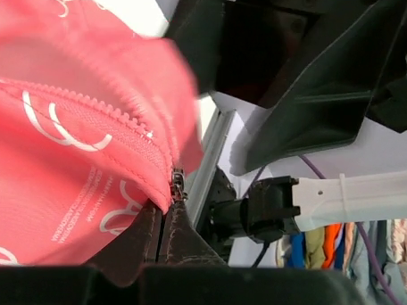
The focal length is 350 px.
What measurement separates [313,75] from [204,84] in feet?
0.24

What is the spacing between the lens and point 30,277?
3.2 cm

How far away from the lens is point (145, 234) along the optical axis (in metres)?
0.10

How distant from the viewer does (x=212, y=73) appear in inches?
7.78

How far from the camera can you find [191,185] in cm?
56.5

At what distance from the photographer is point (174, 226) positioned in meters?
0.11

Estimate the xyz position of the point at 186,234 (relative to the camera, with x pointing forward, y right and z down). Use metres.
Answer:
(0.100, -0.005, 0.024)

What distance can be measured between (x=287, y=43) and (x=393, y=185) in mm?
344

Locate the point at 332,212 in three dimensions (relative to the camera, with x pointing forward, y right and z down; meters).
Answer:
(0.473, 0.170, 0.080)

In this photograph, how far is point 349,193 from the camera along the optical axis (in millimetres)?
469

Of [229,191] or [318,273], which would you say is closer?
[318,273]

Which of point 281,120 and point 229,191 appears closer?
point 281,120

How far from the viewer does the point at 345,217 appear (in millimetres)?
471

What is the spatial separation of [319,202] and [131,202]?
0.38 meters

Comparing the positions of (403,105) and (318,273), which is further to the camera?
(403,105)

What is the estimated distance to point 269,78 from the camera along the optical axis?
194 mm

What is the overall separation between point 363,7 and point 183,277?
13.6cm
